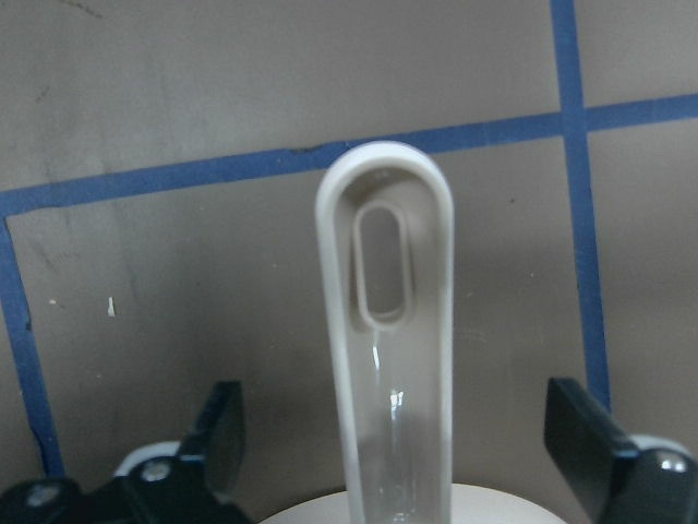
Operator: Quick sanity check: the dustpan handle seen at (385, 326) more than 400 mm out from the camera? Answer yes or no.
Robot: no
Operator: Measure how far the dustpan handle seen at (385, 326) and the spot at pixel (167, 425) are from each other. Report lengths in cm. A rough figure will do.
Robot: 10 cm
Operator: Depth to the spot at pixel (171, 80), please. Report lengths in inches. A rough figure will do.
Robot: 8 in
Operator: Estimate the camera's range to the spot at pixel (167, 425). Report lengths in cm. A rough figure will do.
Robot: 21 cm
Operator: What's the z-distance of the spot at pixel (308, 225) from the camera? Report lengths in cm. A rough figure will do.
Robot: 21 cm
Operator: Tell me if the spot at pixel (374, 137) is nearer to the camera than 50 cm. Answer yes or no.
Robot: yes
